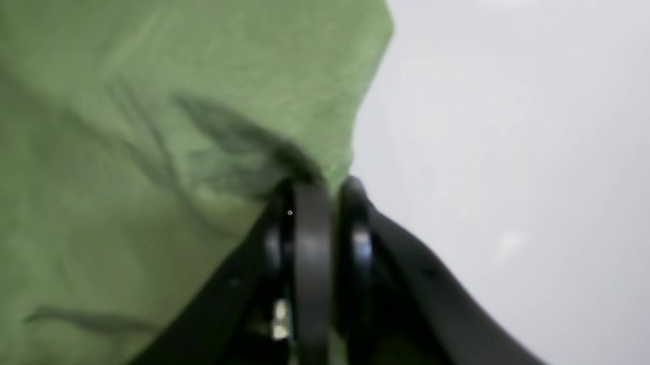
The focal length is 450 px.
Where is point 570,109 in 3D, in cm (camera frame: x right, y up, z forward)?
(8.9, 2.6, 16.7)

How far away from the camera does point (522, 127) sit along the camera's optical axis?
171mm

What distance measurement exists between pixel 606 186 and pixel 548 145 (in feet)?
0.090

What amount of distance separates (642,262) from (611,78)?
74mm

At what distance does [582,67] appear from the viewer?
16.3cm

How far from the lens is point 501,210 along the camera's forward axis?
0.591 ft

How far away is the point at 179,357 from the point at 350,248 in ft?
0.141

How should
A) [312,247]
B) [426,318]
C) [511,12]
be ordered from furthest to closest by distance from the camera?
[511,12], [312,247], [426,318]

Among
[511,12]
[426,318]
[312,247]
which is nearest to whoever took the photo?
[426,318]

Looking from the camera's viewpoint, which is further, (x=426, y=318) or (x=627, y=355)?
(x=627, y=355)

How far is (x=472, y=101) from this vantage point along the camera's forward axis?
172 millimetres

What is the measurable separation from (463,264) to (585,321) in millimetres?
57

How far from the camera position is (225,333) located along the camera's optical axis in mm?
68

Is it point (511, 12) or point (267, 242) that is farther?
point (511, 12)

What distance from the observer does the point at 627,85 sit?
0.162 m

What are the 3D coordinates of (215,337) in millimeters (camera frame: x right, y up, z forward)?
(-17, -24, 67)

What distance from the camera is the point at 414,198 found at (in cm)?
18.5

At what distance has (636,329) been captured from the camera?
0.596 feet

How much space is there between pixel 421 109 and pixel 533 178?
51 millimetres

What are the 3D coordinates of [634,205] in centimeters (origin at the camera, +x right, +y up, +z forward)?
(11.8, -0.9, 17.1)

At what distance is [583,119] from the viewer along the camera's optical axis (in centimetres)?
16.7

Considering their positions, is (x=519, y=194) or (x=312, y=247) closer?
(x=312, y=247)

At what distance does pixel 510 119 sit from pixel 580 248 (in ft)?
0.198
